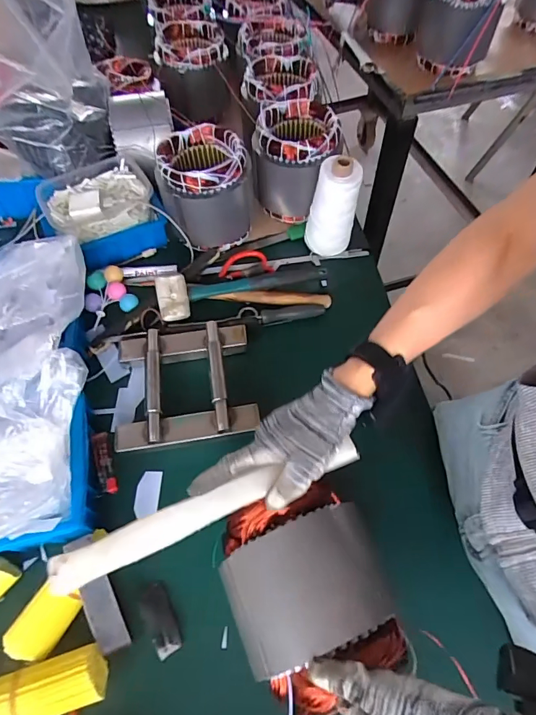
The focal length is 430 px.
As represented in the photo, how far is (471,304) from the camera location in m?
0.38

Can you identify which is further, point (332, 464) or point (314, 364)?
point (314, 364)

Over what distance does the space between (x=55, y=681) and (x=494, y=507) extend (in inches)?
17.96

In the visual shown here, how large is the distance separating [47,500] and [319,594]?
30.0 cm

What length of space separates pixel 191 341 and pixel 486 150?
75.21 inches

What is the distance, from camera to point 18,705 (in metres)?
0.41

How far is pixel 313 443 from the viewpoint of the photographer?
375 mm

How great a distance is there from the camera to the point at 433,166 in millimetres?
1390

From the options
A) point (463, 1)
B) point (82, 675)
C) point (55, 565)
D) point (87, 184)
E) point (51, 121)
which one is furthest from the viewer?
point (463, 1)

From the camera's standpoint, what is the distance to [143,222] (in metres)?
0.74

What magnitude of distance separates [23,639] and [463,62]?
1.24m

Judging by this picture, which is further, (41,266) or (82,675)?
(41,266)

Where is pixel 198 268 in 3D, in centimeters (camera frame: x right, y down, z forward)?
(-11.9, -15.3, 73.8)

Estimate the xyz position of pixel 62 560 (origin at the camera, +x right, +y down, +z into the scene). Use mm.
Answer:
(-188, 185, 390)

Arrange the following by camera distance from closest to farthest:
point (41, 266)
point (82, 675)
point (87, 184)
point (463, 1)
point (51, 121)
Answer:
point (82, 675)
point (41, 266)
point (51, 121)
point (87, 184)
point (463, 1)

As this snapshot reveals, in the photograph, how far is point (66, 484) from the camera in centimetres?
48.0

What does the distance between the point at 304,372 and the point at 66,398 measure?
35.6 cm

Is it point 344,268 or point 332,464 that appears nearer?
point 332,464

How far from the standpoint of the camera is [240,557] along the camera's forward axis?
1.297ft

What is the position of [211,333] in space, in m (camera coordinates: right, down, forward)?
(-0.085, -0.036, 0.640)

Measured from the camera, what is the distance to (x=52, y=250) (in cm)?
55.1

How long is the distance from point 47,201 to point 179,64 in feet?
1.31

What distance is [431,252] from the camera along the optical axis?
1.97 meters
